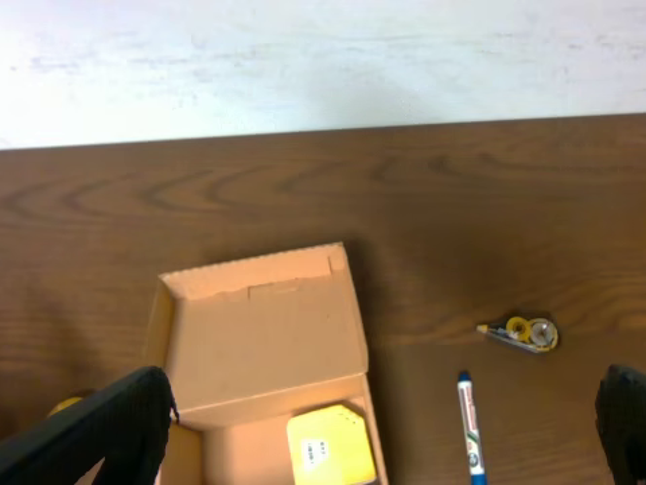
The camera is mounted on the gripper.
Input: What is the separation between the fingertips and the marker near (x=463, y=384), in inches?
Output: I estimate 16.6 inches.
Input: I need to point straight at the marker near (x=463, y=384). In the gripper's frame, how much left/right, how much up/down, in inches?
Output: Go 3.5 inches to the right and 10.9 inches down.
